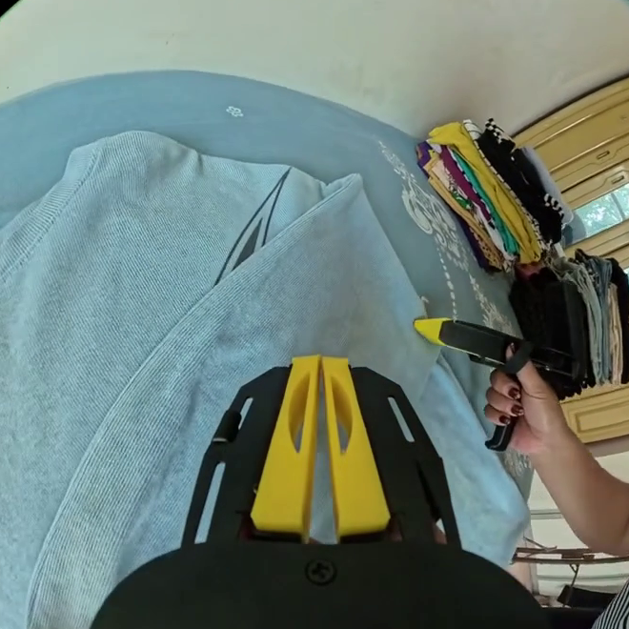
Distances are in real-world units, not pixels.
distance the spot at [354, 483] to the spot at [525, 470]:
61.9 cm
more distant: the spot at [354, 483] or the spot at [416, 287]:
the spot at [416, 287]
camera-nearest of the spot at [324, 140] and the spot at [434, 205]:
the spot at [324, 140]
